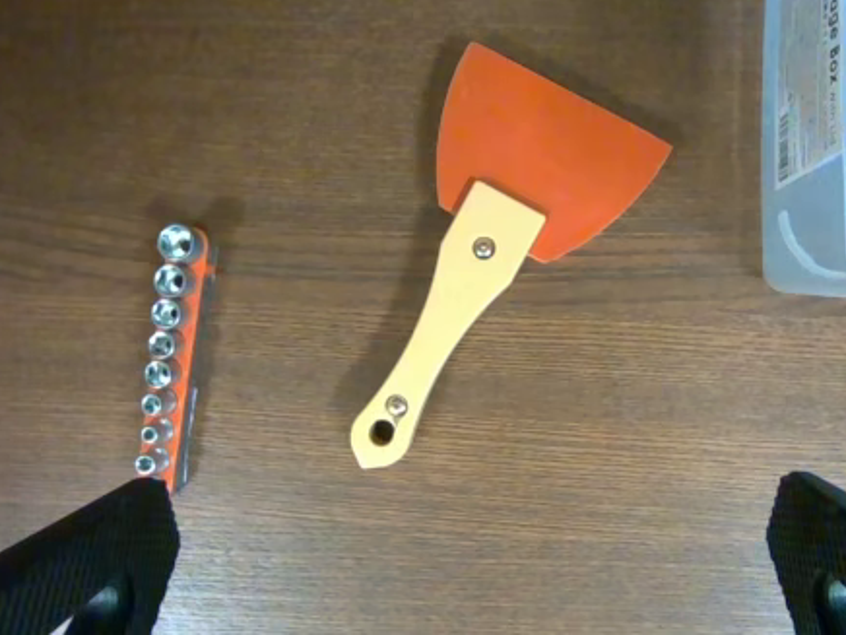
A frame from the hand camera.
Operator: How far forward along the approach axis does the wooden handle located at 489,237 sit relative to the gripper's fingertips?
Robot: 17.7 centimetres.
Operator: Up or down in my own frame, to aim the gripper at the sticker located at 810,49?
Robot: Up.
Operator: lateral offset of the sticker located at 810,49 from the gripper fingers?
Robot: Right 11.7 centimetres.
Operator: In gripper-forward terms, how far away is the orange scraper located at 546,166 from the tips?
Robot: 19.3 centimetres.
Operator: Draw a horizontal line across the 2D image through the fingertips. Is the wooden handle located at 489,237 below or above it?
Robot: Above.
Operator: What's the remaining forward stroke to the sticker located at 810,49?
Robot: 16.3 centimetres.
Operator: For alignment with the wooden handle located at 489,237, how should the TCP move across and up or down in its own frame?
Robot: Right 0.5 centimetres and down 2.6 centimetres.
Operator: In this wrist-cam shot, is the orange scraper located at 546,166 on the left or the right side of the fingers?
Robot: Right.
